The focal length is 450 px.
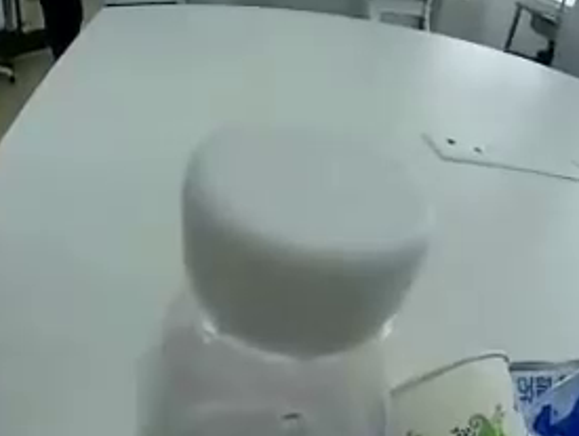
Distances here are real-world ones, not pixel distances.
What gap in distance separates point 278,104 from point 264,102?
0.65 inches

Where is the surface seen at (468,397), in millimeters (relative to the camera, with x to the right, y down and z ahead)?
(75, 70, 161)

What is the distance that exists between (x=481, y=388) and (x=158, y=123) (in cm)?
37.3

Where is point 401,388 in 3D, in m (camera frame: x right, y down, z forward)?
(0.048, 0.070, 0.174)

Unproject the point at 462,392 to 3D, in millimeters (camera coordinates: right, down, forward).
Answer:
(72, 69, 162)

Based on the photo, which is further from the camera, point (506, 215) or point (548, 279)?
point (506, 215)

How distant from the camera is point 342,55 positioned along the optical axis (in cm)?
67.9

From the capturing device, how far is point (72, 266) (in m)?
0.264

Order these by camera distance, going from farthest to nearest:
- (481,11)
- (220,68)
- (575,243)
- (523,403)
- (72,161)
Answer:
(481,11) → (220,68) → (575,243) → (72,161) → (523,403)

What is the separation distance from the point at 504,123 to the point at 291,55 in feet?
1.068

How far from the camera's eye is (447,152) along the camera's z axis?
46.5 centimetres

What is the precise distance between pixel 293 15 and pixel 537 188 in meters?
0.621

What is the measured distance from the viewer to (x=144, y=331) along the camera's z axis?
235 millimetres

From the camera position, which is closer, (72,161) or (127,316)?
(127,316)

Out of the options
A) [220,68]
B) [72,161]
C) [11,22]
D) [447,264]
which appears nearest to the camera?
[447,264]

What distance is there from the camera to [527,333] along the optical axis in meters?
0.278

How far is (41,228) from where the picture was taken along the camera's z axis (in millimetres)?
287

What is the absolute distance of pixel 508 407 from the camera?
6.27 inches

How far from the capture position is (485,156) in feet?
1.574

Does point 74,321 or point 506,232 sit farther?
point 506,232

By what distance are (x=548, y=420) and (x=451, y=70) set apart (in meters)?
0.686

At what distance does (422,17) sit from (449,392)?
271.2cm

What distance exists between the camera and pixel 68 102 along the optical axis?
0.448 meters
